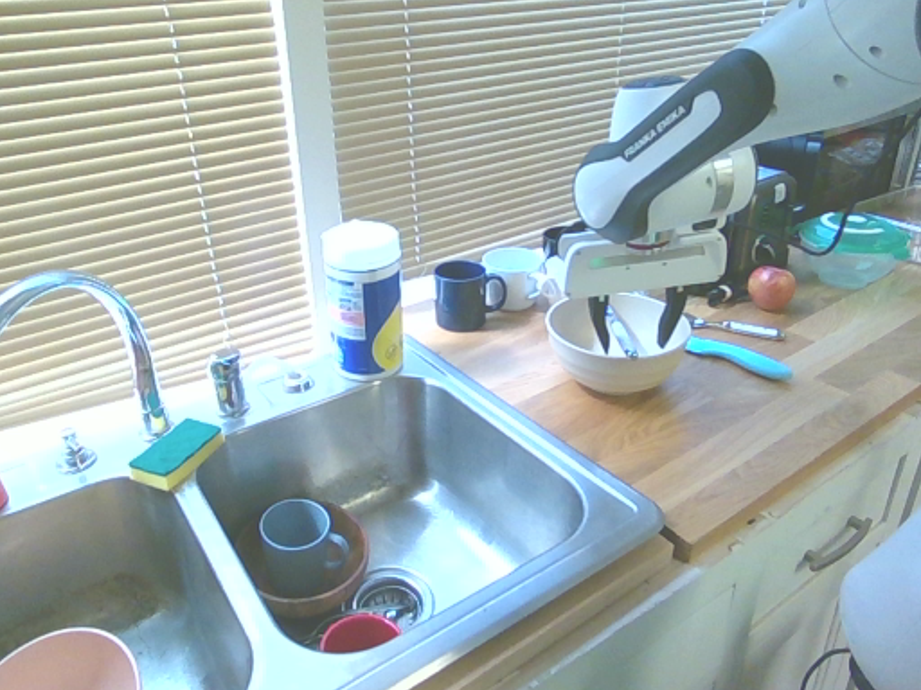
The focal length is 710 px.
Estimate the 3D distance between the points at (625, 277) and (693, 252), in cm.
8.4
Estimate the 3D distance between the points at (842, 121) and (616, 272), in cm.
35.8
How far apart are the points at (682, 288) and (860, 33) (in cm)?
46.0
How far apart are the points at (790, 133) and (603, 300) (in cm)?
37.3
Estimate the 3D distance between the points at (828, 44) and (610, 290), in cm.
42.6
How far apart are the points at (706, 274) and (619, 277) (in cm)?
10.5
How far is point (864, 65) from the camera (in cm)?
45.9
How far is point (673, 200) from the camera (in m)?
0.665
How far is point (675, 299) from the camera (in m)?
0.878
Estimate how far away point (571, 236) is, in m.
0.838
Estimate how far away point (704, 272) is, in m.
0.853
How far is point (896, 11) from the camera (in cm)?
42.4
